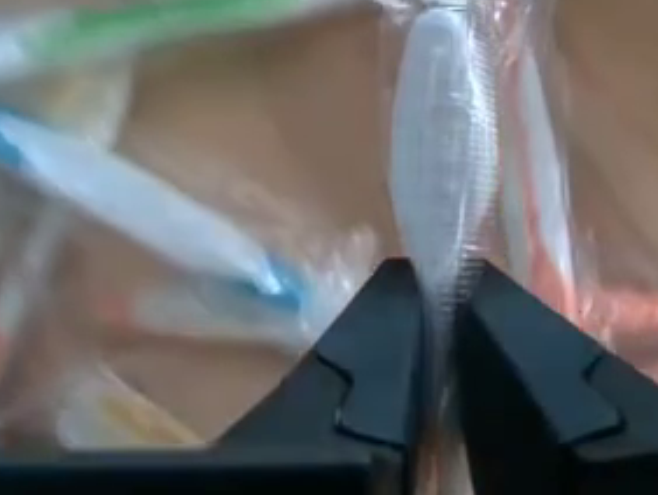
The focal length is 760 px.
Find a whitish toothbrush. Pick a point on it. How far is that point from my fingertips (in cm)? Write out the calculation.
Where the fingertips would meet: at (445, 284), depth ≈ 10.9 cm
Whitish toothbrush: at (78, 173), depth ≈ 15.1 cm
Ahead = object depth − fingertip depth = 15.1 − 10.9 = 4.2 cm
Right of the fingertips ≈ -6.9 cm
Down from the fingertips ≈ -1.5 cm
Total distance = √(ahead² + right² + down²) = √(4.2² + (-6.9)² + (-1.5)²) = 8.2 cm
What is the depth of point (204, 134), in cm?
17.6
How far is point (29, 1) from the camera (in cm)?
18.5
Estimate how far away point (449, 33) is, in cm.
11.8
